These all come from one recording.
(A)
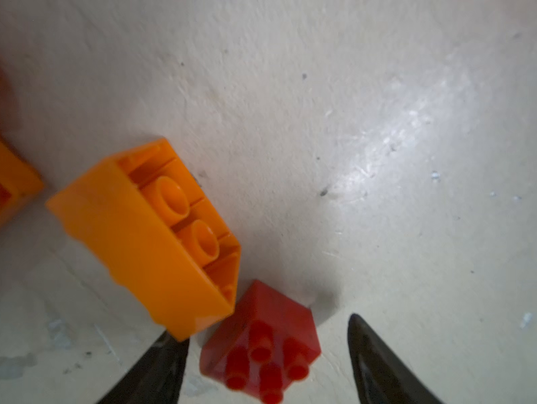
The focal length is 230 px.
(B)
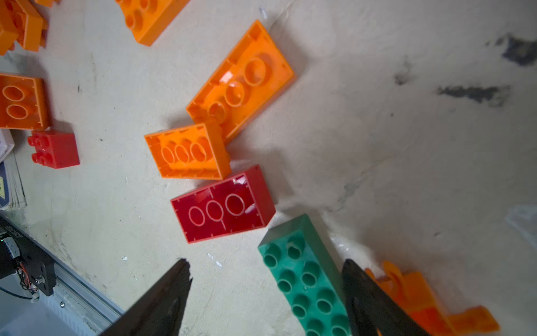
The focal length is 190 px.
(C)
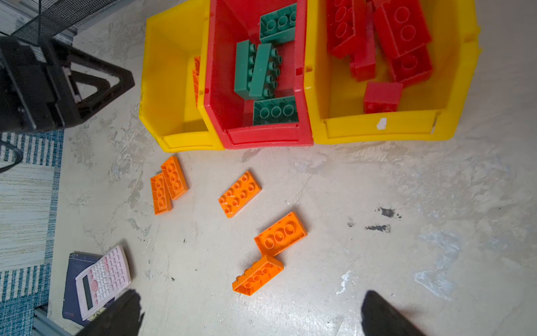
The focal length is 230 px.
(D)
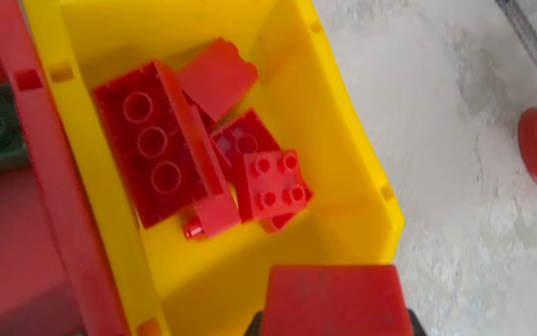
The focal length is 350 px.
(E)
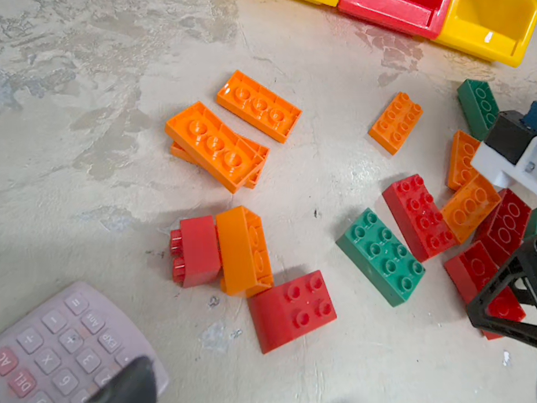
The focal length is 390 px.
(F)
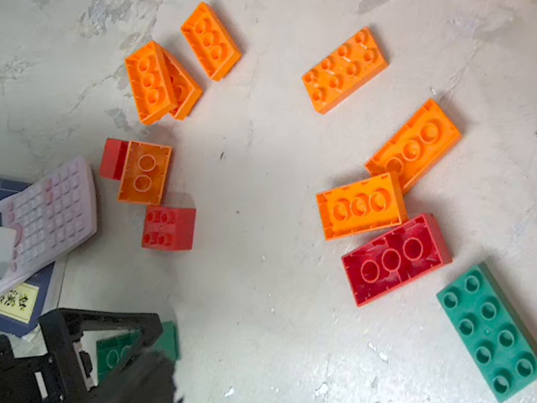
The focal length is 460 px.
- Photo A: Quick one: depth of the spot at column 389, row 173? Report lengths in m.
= 0.084
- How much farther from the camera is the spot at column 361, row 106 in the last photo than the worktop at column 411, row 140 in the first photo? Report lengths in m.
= 0.250
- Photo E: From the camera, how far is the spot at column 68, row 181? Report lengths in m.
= 0.280
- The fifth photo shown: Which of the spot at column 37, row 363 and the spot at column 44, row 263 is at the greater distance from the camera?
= spot at column 44, row 263
